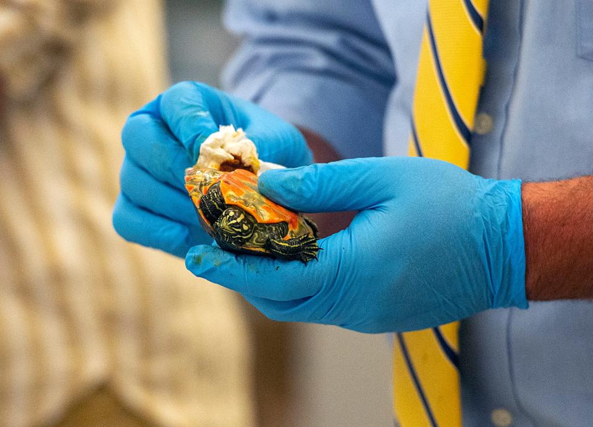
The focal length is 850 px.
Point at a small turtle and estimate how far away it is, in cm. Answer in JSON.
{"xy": [248, 216], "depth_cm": 45.2}
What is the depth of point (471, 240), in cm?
45.3
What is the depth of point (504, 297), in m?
0.46
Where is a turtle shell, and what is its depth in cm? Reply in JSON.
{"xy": [243, 198], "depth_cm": 45.8}
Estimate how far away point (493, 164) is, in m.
0.51
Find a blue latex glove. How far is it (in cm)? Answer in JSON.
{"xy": [388, 246], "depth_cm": 45.1}
